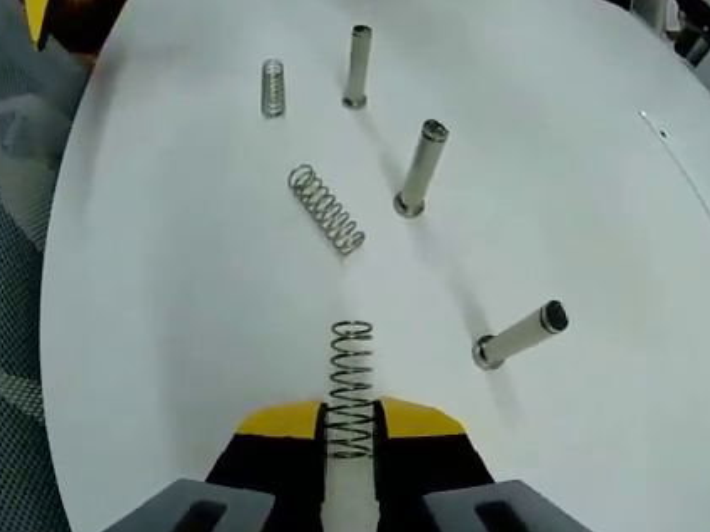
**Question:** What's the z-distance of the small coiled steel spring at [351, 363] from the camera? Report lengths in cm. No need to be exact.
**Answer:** 15 cm.

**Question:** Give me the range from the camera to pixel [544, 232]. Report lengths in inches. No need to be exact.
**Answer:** 8 in.

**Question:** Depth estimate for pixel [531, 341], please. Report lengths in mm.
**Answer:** 120 mm.

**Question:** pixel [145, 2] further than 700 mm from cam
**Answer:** Nope.

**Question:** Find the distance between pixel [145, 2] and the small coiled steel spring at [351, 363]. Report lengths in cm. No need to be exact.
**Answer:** 50 cm.

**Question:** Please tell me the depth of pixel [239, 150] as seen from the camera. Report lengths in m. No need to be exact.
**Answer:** 0.20 m.

